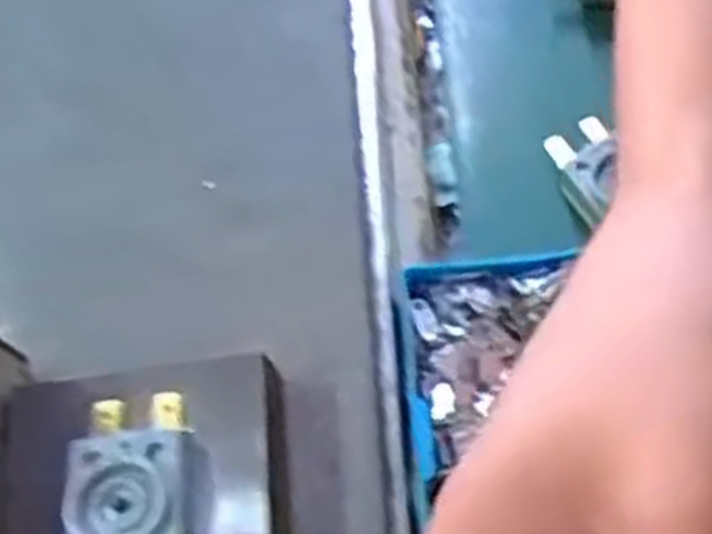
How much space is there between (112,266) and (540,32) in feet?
0.58

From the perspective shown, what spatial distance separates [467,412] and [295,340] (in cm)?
5.6

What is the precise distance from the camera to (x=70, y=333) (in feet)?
1.14

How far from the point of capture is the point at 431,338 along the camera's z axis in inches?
13.38

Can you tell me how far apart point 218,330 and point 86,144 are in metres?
0.08

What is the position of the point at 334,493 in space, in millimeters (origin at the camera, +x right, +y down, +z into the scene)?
(-4, 64, 312)

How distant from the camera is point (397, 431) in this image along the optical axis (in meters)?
0.33

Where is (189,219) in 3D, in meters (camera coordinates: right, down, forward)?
(-0.048, -0.015, 0.356)

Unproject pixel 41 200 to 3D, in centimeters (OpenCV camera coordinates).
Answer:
(-9.3, -2.1, 37.0)

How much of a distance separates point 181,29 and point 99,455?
0.16 meters

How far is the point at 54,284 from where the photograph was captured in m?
0.36

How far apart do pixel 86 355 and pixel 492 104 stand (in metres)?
0.16

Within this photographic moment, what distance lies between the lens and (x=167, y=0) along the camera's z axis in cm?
39.1

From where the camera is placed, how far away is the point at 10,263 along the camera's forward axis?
0.36 meters

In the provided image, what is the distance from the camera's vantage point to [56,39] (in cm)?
39.5

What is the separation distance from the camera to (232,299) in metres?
0.34

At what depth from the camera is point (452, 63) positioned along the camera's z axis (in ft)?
1.37
